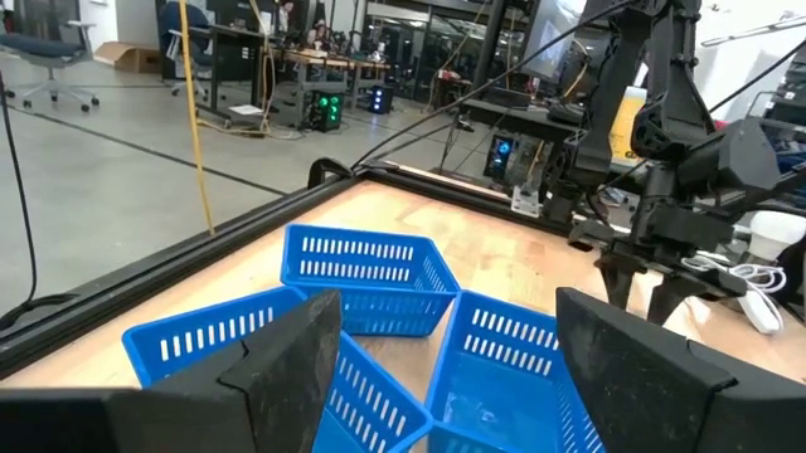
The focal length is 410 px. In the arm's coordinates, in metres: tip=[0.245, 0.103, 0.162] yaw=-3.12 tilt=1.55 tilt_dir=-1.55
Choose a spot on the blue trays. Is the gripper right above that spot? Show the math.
Blue trays: pixel (365, 272)
Where the gripper would land: below the image
Gap right in the image ≈ -0.029 m
Gap up in the image ≈ 0.305 m
Image right, in the arm's axes = (cos(yaw), sin(yaw)) = (cos(-3.12), sin(-3.12)) = (-1.000, -0.022)
Image up, in the arm's axes = (-sin(yaw), cos(yaw)) = (0.022, -1.000)
Move = gap right × image right + gap up × image up = -0.029 × (-1.000, -0.022) + 0.305 × (0.022, -1.000) = (0.036, -0.304) m
Goal = tip + move = (0.245, 0.103) + (0.036, -0.304) = (0.281, -0.201) m
Length of the move = √(0.036² + (-0.304)²) = 0.306 m
Lined up (within 0.02 m)? 0.306 ≥ 0.02, so no
